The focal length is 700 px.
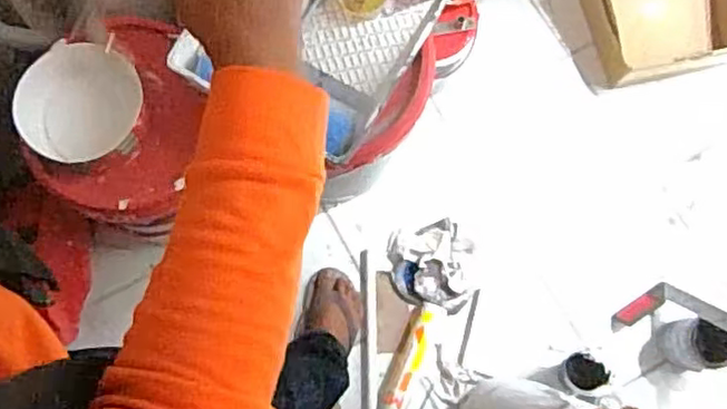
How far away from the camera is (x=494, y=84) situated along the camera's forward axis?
1.430 meters

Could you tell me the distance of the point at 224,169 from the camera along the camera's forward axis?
370 mm

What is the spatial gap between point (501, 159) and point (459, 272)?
27.1 cm

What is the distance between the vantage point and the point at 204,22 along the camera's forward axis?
1.246 ft

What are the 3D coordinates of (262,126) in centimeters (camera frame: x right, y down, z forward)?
(-5.5, -4.2, 37.5)

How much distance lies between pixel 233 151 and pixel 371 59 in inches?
24.36

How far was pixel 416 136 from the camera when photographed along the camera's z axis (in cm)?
139.0

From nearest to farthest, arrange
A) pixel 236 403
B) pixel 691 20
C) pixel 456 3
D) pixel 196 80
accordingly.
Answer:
pixel 236 403, pixel 196 80, pixel 456 3, pixel 691 20

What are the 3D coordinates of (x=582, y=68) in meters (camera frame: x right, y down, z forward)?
(0.433, -0.271, 1.412)

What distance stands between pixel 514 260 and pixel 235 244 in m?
1.037

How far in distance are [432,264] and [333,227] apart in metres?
0.199

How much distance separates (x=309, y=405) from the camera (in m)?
0.994

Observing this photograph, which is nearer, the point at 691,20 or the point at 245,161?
the point at 245,161

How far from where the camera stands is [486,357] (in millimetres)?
1263

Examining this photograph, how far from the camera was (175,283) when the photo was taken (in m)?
0.363

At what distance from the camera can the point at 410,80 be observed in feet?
3.129

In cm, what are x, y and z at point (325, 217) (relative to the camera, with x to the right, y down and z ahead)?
(-7.5, 2.5, 133.1)

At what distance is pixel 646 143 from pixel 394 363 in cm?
64.1

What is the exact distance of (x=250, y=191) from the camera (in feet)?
1.214

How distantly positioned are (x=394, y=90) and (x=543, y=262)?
55.0 centimetres

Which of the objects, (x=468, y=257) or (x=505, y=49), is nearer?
(x=468, y=257)

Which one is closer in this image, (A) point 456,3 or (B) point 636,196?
(A) point 456,3

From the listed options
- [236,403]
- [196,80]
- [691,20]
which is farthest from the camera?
[691,20]
